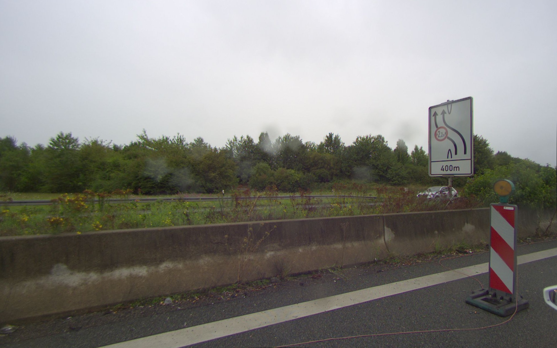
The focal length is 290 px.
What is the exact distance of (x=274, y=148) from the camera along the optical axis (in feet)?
213

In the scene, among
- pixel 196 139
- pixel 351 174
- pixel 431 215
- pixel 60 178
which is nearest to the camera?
pixel 431 215

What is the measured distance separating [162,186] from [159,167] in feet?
6.79

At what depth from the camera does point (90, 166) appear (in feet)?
115

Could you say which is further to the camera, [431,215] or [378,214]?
[431,215]

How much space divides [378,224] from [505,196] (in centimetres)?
465

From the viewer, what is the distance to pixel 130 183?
32.2m

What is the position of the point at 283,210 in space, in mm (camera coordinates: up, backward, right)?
(-589, -5119, 47)

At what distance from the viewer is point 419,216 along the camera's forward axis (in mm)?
5863

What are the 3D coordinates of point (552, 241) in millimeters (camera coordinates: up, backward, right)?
(-1514, -6924, 6584)

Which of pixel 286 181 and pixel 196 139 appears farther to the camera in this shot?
pixel 196 139

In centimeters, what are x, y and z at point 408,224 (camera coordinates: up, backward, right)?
(-92, -568, 253)

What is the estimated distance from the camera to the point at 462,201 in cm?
372

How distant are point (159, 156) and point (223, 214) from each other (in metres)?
31.2

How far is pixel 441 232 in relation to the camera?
6126mm

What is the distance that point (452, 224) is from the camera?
6373mm

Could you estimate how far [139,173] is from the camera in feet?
102

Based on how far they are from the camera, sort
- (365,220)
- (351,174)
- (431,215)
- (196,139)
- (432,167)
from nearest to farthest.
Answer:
(365,220)
(431,215)
(432,167)
(351,174)
(196,139)

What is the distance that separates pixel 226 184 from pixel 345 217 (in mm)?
33352

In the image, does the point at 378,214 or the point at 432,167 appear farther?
the point at 432,167

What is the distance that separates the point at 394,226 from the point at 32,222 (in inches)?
221

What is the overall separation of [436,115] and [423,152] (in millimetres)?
1080

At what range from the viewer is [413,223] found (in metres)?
5.80
